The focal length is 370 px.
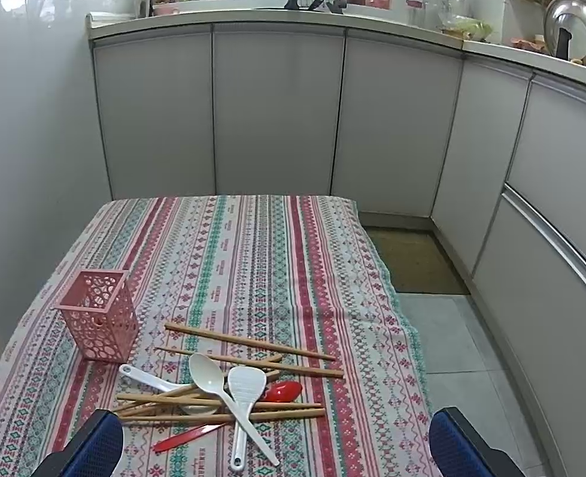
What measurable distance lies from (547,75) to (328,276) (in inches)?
28.64

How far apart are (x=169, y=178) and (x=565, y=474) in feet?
4.75

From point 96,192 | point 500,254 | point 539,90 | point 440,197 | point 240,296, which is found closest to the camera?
point 240,296

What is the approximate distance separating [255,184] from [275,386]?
959 mm

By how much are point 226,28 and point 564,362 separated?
125.6cm

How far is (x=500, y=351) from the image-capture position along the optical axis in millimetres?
914

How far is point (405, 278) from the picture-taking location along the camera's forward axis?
117.4 cm

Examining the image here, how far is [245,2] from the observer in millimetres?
1424

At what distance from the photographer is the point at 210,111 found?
3.767 feet

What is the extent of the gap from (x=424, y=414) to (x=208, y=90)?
3.564 feet

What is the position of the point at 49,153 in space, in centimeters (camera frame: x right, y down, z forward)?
(-64.7, -26.3, 83.0)

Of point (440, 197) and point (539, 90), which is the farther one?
point (440, 197)

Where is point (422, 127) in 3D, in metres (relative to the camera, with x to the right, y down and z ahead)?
(0.448, -0.402, 1.203)

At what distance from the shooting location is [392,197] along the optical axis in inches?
53.02

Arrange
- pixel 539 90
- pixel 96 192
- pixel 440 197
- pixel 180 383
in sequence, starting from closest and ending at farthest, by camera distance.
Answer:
pixel 180 383 → pixel 539 90 → pixel 96 192 → pixel 440 197

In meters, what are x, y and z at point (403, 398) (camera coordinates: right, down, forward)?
(0.141, 0.194, 0.414)

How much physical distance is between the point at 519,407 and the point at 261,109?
1.15 metres

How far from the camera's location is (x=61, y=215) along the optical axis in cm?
91.4

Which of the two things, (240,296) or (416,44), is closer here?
(240,296)

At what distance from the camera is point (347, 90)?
113.5 cm

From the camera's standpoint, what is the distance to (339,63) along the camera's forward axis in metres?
1.09

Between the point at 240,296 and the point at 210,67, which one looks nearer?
the point at 240,296

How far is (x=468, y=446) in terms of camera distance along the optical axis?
81 millimetres
